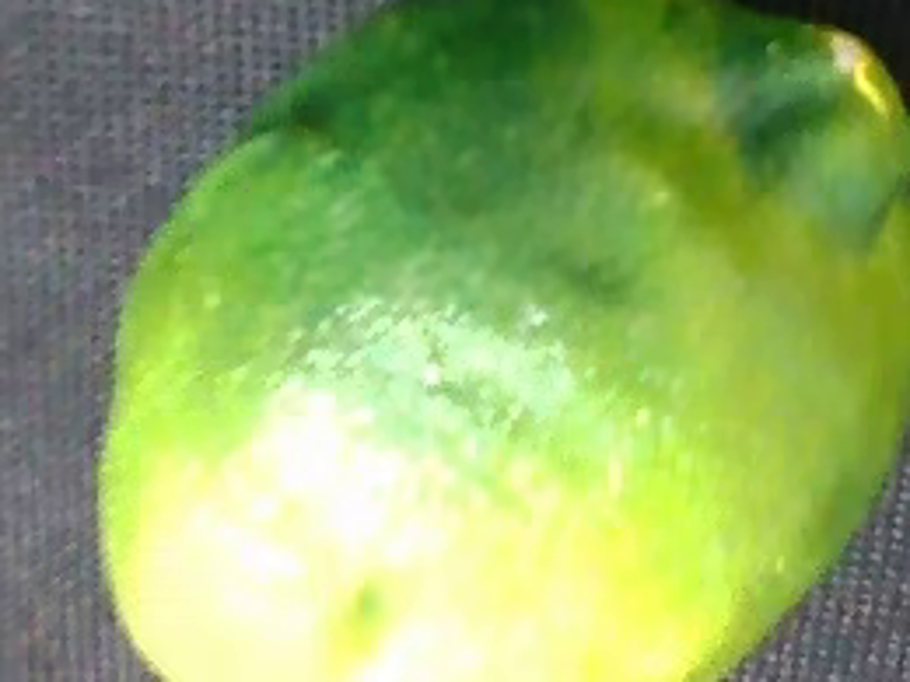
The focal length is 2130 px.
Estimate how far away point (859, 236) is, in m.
0.17
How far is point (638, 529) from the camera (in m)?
0.16
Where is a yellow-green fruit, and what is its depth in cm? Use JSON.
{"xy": [523, 347], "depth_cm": 15.8}
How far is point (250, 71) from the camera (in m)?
0.22
